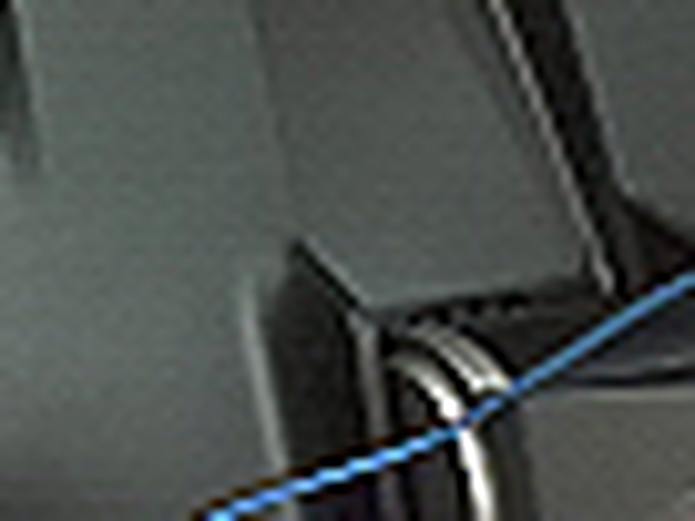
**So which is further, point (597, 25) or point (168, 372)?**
I'd go with point (597, 25).

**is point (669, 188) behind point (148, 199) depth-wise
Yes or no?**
Yes

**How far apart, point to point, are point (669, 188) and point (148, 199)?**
Just about 29.9 cm.

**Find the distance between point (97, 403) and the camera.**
Its depth is about 38.9 cm.

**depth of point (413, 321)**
Looks like 44.3 cm.

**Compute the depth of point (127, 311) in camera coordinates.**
Maybe 40.6 cm.

